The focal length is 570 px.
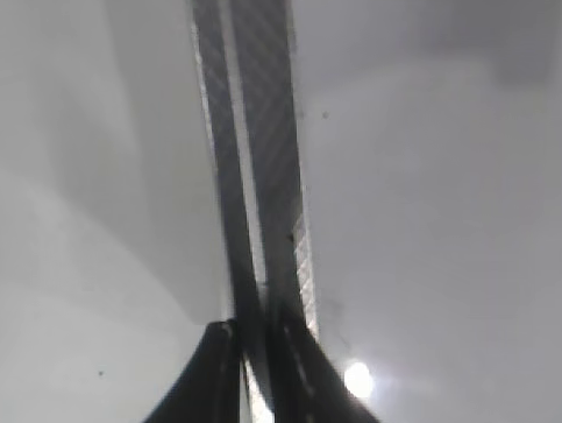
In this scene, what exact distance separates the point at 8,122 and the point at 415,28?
8.5 cm

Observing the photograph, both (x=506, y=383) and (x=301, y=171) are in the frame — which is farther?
(x=506, y=383)

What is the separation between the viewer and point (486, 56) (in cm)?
12.0

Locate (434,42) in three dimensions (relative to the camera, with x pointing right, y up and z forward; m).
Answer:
(0.031, 0.034, 0.118)

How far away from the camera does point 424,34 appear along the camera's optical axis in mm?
117

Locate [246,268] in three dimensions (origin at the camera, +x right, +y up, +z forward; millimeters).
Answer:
(-8, -13, 133)

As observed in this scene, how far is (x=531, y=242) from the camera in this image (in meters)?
0.140

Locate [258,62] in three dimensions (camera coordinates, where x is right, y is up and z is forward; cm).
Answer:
(-0.5, 3.0, 11.6)

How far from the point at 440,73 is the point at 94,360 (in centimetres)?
10.5

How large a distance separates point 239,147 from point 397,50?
3.8 centimetres

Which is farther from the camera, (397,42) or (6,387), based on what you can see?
(6,387)

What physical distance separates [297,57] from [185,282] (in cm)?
5.8

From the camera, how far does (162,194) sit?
0.127 metres

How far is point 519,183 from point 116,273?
0.094 meters

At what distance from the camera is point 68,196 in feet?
0.405

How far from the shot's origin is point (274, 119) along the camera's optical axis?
120 mm

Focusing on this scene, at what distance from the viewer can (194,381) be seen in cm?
9.0

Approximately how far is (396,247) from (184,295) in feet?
0.170

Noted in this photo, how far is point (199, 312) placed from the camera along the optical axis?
0.458ft

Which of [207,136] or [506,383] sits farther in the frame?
[506,383]

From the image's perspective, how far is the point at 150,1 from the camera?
0.111 m
